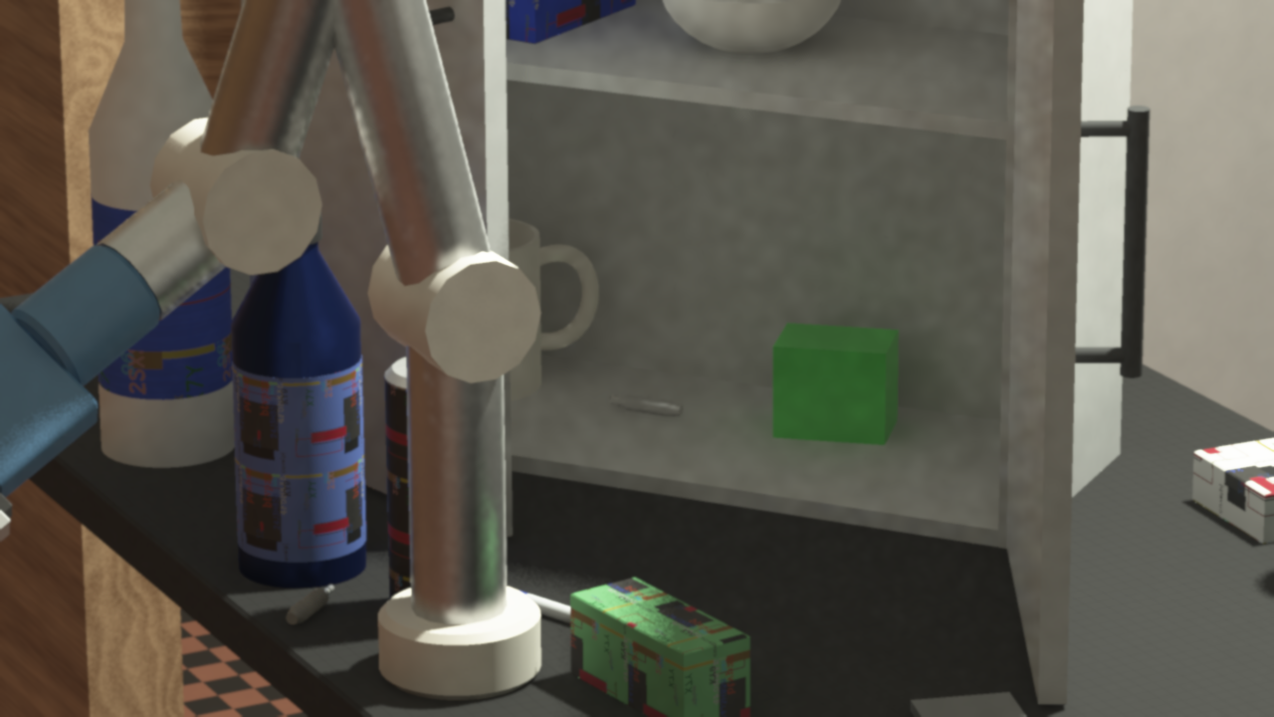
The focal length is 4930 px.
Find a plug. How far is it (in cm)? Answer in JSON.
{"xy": [309, 604], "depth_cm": 254.2}
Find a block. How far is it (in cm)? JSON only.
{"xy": [835, 383], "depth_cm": 276.0}
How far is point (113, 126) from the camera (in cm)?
271.2
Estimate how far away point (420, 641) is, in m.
2.43
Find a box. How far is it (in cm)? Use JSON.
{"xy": [658, 652], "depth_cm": 240.1}
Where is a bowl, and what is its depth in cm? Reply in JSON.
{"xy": [751, 22], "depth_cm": 266.4}
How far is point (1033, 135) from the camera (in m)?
2.44
